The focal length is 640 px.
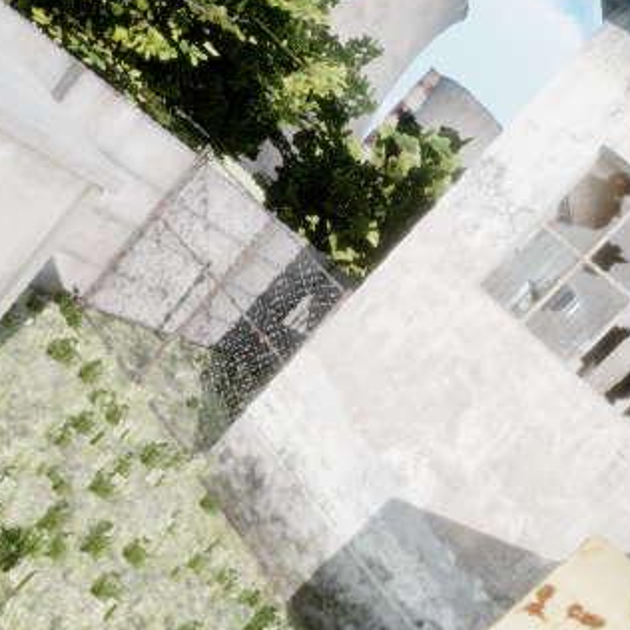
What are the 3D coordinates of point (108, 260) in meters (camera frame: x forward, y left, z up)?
(12.89, 3.90, 0.96)

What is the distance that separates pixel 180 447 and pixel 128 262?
4.13 meters

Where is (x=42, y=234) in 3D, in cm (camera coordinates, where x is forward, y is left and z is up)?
(689, 272, 76)

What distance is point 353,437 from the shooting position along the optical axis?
9578mm

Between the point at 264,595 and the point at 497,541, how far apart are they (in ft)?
10.9

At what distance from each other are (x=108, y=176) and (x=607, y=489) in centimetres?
696

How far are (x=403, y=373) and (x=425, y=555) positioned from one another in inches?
105

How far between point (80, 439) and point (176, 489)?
64.5 inches

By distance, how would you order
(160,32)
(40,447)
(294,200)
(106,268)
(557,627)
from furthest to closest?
(294,200) → (106,268) → (160,32) → (40,447) → (557,627)

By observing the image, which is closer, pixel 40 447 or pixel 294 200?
pixel 40 447

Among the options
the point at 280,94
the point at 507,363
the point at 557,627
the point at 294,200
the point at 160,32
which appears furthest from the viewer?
the point at 294,200

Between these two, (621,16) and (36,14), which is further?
(36,14)

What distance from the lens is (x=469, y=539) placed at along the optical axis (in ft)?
27.6

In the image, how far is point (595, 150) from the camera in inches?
357

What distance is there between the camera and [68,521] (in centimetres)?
758

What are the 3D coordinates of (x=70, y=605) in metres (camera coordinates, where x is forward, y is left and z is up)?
(6.51, 2.50, -3.02)

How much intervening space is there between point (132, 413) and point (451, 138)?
64.1ft

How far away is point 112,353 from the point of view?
11.2 metres

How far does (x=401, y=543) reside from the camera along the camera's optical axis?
883 centimetres

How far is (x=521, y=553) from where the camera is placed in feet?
26.5

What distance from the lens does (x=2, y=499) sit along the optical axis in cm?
679

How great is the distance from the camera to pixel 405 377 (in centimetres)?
945
